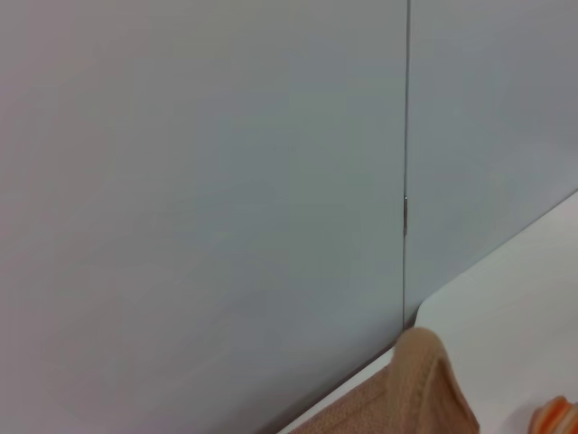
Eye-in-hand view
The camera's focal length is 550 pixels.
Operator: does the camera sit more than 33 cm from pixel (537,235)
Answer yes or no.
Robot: yes
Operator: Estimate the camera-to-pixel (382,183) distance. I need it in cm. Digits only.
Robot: 47.5
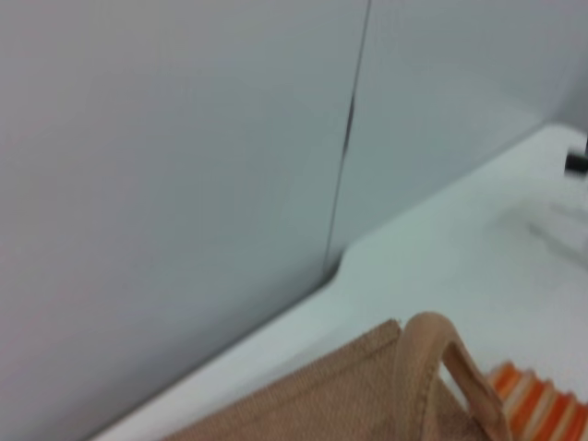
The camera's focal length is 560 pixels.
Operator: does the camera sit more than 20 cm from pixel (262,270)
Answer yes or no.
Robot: yes
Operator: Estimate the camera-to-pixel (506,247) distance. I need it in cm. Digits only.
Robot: 52.5
